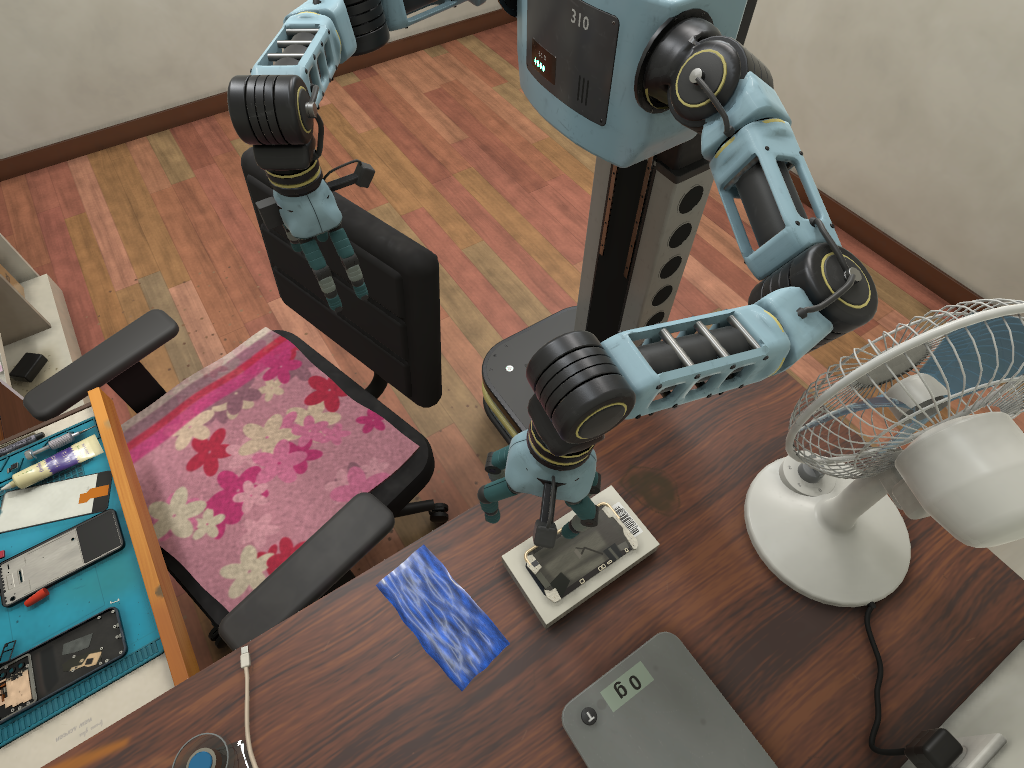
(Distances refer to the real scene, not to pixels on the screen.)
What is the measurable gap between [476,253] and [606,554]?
63.85 inches

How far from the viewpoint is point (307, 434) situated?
118.1 centimetres

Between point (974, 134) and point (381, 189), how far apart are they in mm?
2025

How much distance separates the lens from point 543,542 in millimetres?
488

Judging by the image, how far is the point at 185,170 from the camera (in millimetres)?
2479

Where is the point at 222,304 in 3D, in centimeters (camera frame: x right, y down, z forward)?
(-100.8, -27.7, 204.6)

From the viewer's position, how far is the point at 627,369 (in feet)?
1.507

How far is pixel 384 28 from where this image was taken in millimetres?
815

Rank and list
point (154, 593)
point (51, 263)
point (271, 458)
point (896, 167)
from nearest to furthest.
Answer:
point (154, 593) → point (271, 458) → point (896, 167) → point (51, 263)

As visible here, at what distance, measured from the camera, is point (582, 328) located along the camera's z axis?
1542 mm

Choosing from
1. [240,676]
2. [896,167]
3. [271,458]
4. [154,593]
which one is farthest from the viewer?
[896,167]

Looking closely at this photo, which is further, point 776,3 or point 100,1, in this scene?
point 100,1

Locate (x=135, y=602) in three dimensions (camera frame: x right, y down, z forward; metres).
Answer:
(-0.535, 0.311, 0.835)

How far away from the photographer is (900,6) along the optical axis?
1.769 meters

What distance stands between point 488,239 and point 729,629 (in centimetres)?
176.9

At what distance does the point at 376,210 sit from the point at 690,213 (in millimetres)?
1554

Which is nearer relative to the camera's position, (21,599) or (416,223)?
(21,599)

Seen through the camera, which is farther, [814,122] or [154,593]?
[814,122]

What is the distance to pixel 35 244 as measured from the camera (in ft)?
7.288

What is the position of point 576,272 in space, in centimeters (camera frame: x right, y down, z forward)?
(23.4, -40.4, 213.1)

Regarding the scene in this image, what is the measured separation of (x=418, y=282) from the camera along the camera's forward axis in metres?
0.880

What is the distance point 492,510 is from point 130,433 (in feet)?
3.108

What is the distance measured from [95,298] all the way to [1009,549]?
106.04 inches
